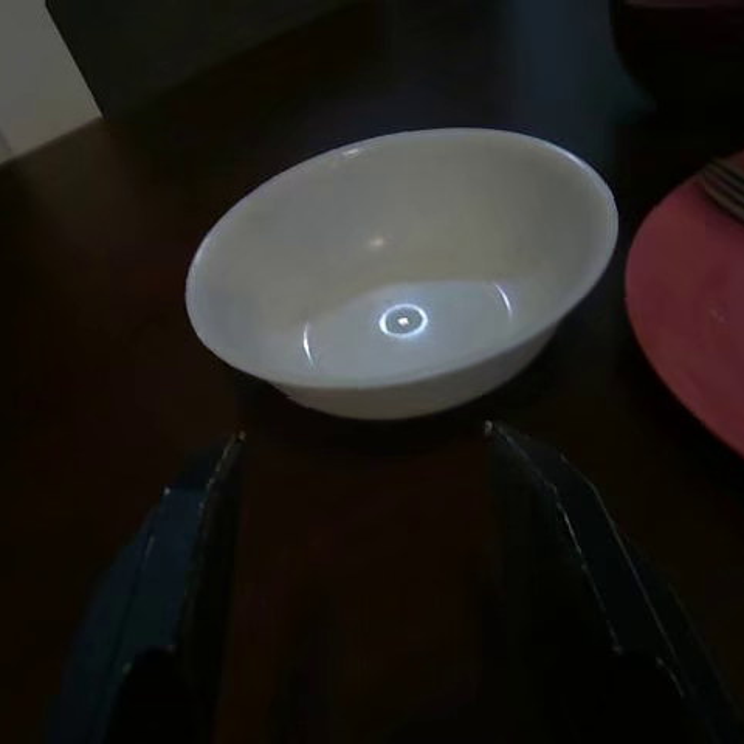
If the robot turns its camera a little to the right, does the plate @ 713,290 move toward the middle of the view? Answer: yes
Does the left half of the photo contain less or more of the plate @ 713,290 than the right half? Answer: less
